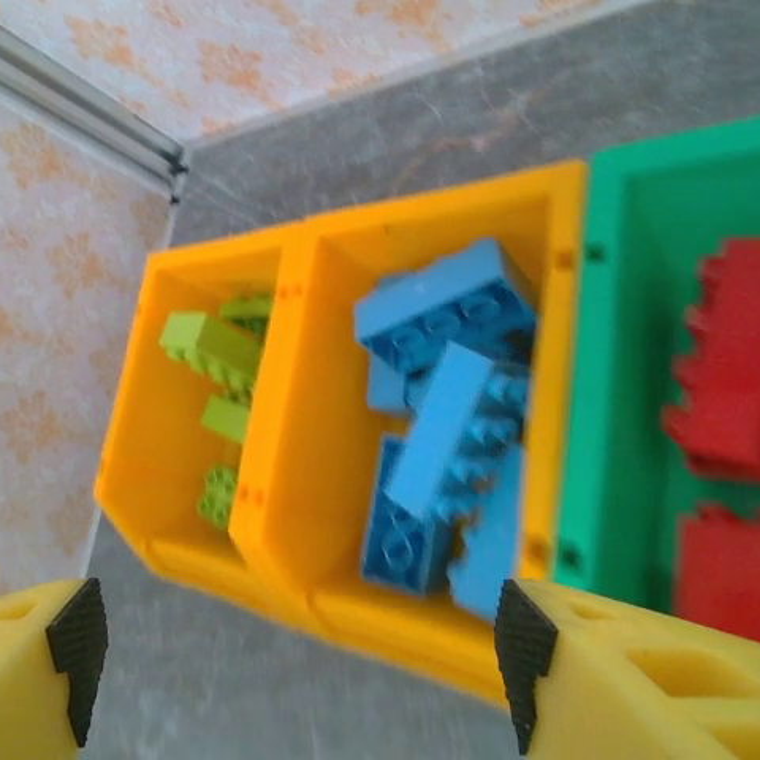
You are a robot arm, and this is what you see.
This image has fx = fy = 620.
Going by the picture, should the red lego at pixel column 737, row 562 be shifted right or left to make it less off-centre?
(A) right
(B) left
Answer: (B)
In a horizontally mirrored copy of this shot, the blue lego at pixel column 469, row 301 sits on which side of the red lego at pixel column 737, row 562, right or left?
(A) right
(B) left
Answer: (A)
If the photo is trimmed a little at a time from the top, which of the blue lego at pixel column 469, row 301 or the red lego at pixel column 737, row 562 gets cut off first?
(A) the red lego
(B) the blue lego
Answer: (B)
